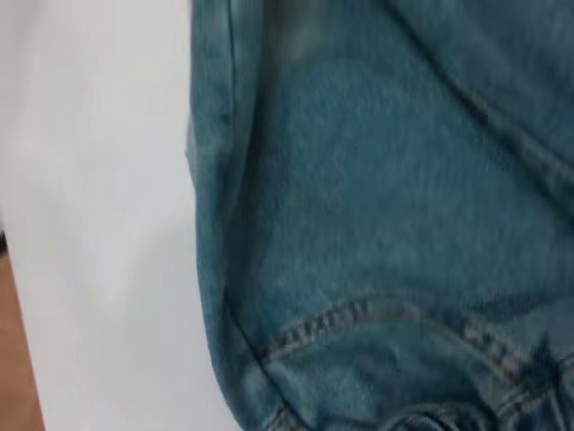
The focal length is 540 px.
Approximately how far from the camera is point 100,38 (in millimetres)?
362

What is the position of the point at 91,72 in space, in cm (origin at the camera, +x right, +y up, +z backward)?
(-13.1, 9.4, -35.7)

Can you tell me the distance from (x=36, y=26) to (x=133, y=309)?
232 mm

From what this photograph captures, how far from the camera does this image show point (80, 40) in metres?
0.369

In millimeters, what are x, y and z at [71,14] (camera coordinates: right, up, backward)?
(-153, 140, -379)

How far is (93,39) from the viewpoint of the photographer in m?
0.365

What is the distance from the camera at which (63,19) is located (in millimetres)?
380

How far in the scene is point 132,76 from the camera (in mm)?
343

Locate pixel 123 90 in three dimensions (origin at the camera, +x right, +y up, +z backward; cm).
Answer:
(-10.6, 7.9, -34.2)

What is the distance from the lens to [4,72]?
1.258 ft

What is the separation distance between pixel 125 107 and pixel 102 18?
7.5 cm

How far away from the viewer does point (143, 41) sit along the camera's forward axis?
347mm

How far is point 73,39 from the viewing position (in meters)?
0.372

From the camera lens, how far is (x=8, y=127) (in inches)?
14.38
